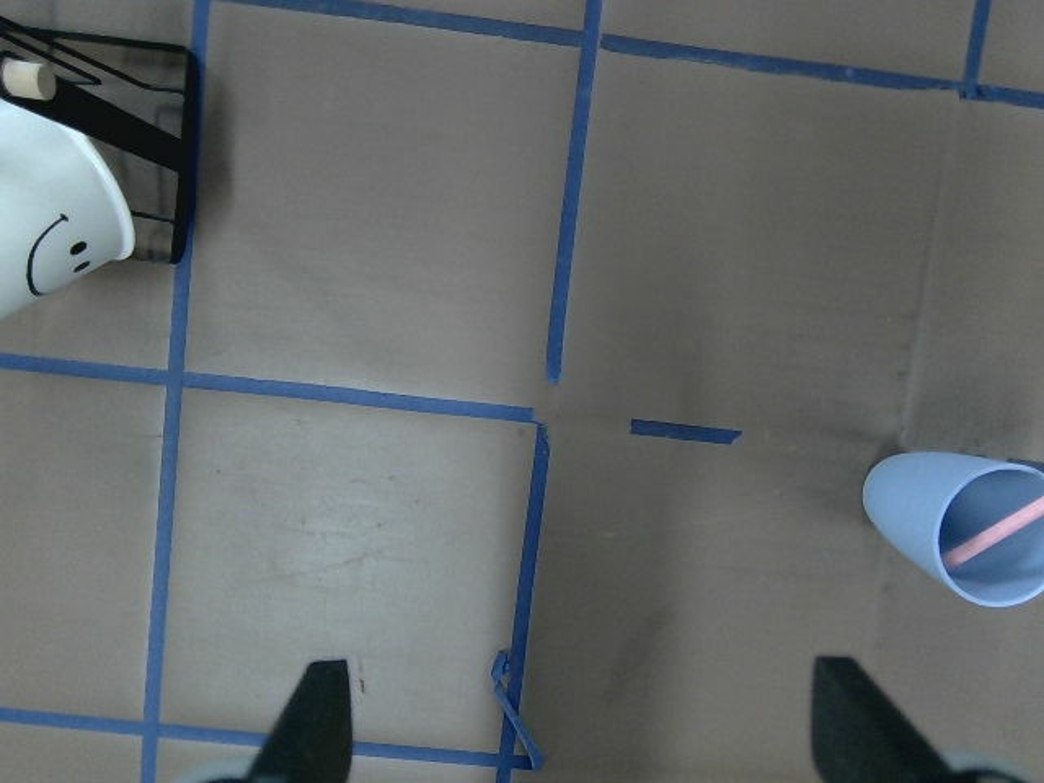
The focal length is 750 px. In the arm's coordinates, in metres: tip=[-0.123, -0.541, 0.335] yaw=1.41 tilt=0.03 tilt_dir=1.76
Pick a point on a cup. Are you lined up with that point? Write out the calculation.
Cup: pixel (911, 503)
Spot straight below the gripper: (529, 433)
Offset right in the picture ≈ 0.217 m
Offset up in the picture ≈ -0.034 m
Picture right, in the arm's axes = (cos(yaw), sin(yaw)) = (cos(1.41), sin(1.41)) = (0.160, 0.987)
Picture up, in the arm's axes = (-sin(yaw), cos(yaw)) = (-0.987, 0.160)
Move = offset right * picture right + offset up * picture up = 0.217 * (0.160, 0.987) + (-0.034) * (-0.987, 0.160) = (0.068, 0.209) m
Goal = tip + move = (-0.123, -0.541) + (0.068, 0.209) = (-0.055, -0.332) m
Distance to move = sqrt(0.068^2 + 0.209^2) = 0.220 m
Lined up (within 0.02 m)? 0.220 >= 0.02, so no
